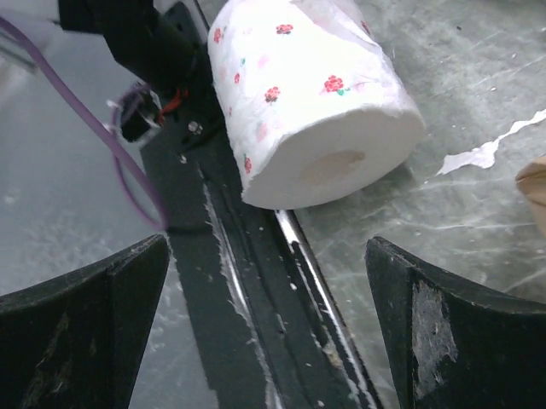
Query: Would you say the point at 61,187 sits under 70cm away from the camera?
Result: Yep.
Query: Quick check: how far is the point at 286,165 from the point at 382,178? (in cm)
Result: I'd say 9.2cm.
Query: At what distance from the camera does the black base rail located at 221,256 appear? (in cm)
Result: 28.1cm.
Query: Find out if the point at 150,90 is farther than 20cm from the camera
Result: Yep.
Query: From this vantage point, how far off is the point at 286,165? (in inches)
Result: Looks like 7.0in.
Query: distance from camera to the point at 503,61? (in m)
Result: It's roughly 0.221m from the lens.
